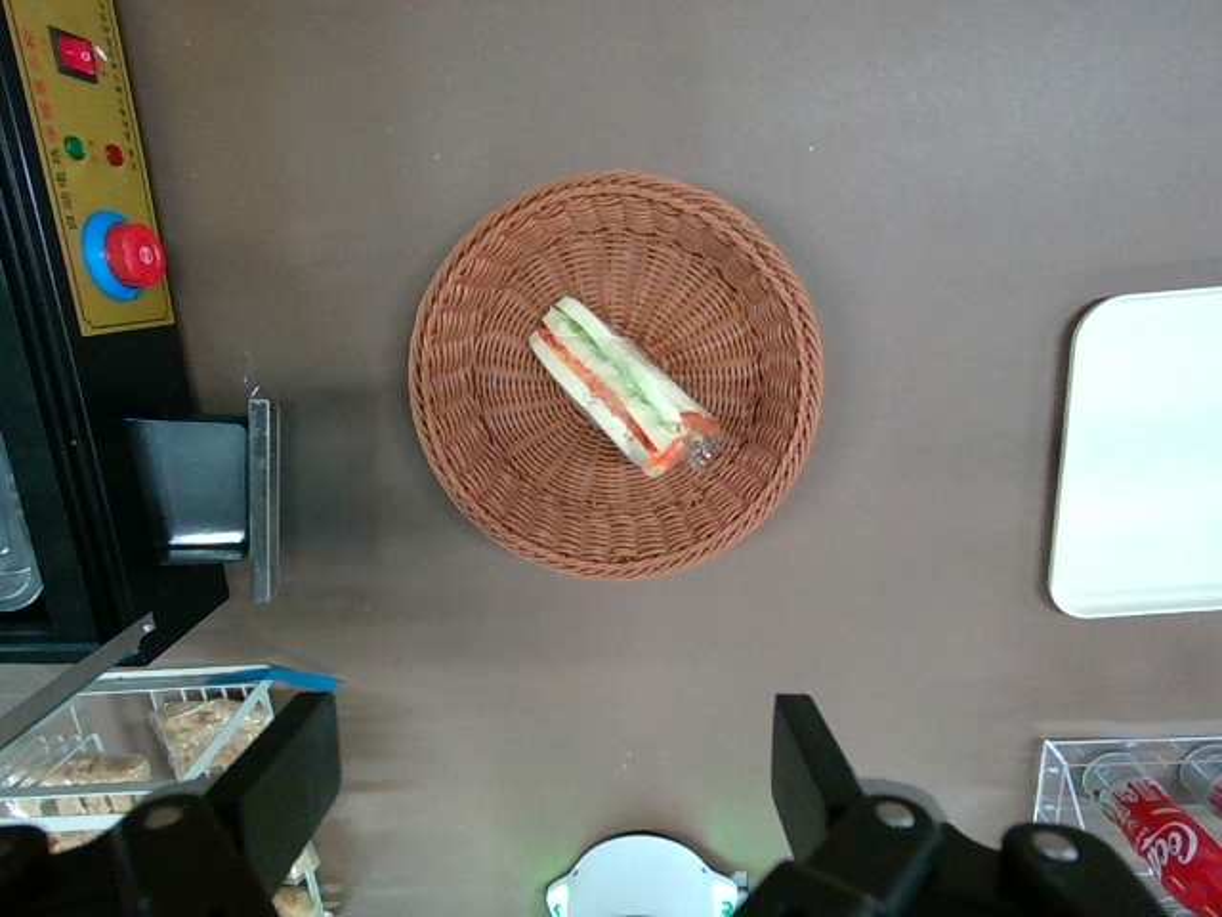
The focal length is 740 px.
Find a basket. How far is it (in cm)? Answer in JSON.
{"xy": [476, 457], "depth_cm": 56.8}
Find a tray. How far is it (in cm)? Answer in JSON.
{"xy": [1146, 457], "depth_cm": 57.5}
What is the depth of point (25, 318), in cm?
42.5
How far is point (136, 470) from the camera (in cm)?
51.2
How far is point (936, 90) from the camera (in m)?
0.503
